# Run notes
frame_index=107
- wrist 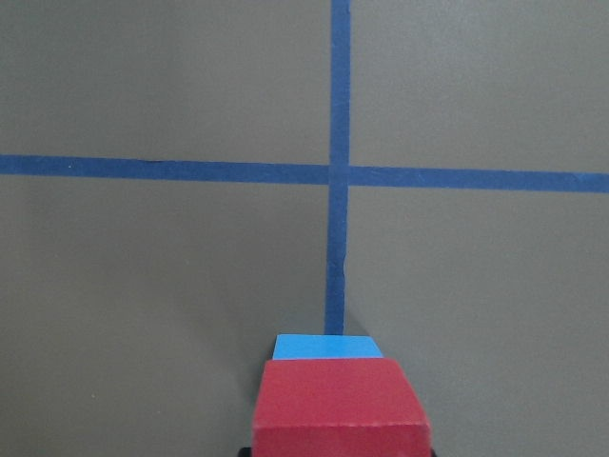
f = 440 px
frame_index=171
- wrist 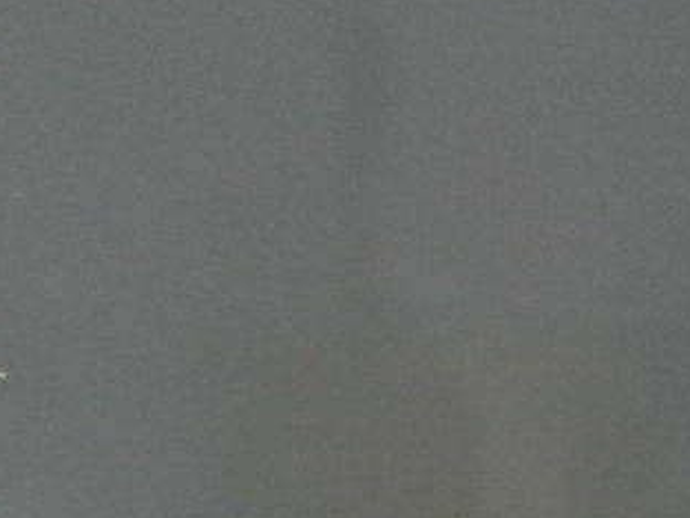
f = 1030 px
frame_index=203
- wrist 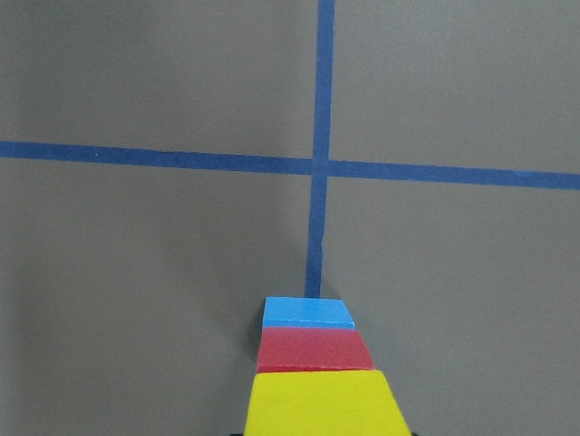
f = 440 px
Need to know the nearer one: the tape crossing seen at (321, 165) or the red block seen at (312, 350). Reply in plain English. Looks like the red block.
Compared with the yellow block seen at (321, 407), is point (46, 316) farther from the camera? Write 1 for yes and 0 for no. 1
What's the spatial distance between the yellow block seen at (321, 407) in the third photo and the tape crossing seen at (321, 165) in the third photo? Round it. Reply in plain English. Roughly 16 centimetres in a straight line.
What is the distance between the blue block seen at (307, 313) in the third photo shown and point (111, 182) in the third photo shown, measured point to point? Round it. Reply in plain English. It's about 14 centimetres.
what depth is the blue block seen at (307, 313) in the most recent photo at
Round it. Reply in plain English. Approximately 24 centimetres.
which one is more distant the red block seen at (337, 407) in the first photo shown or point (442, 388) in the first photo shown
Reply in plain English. I think point (442, 388) in the first photo shown.
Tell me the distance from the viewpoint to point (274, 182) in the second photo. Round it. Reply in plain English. Roughly 17 centimetres.
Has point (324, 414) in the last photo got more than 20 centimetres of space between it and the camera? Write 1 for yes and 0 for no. 0
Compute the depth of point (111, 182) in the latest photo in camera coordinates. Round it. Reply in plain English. That's 27 centimetres.
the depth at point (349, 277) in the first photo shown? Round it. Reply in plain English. About 23 centimetres.
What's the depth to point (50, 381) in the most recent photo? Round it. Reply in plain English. Point (50, 381) in the most recent photo sits about 28 centimetres away.
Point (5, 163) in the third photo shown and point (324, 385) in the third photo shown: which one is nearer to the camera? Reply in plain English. Looks like point (324, 385) in the third photo shown.
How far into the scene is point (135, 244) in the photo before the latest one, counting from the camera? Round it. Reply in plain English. Roughly 18 centimetres.
